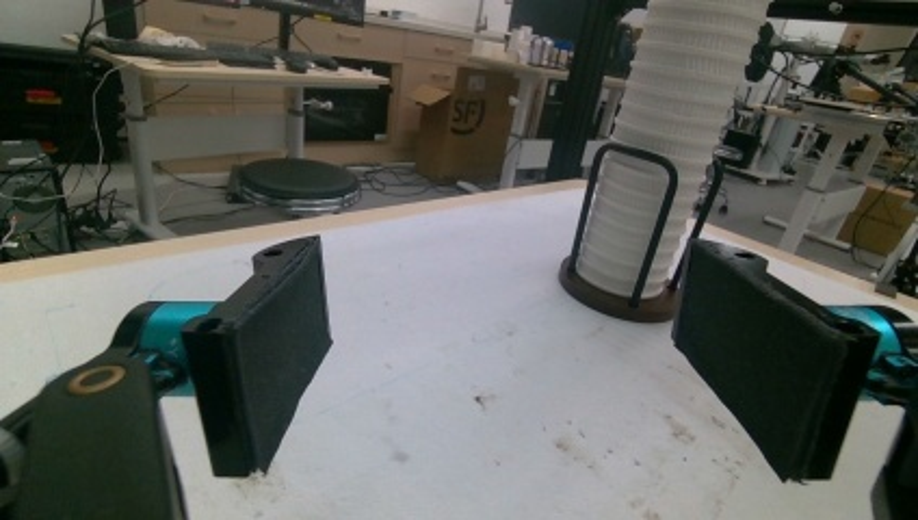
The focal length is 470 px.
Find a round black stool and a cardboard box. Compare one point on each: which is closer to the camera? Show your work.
Round black stool: at (302, 185), depth ~ 116.6 cm
Cardboard box: at (466, 113), depth ~ 259.4 cm
Comparison: 116.6 < 259.4
Closer to the camera: round black stool
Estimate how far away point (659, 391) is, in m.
0.296
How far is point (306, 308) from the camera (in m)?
0.091
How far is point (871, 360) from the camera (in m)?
0.062
